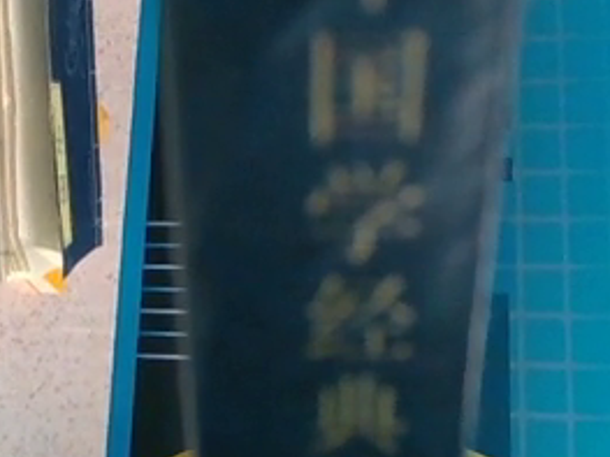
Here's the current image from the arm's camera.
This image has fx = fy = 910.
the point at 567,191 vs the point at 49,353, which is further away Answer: point at 567,191
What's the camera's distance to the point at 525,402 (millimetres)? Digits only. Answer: 692
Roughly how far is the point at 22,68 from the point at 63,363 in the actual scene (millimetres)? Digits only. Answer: 221
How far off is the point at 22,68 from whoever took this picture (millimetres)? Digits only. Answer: 483
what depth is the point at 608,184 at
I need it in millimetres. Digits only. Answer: 700
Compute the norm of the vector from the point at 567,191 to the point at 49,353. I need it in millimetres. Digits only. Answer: 403
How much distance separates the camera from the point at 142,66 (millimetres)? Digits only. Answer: 760
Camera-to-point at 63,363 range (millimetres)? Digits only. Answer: 616
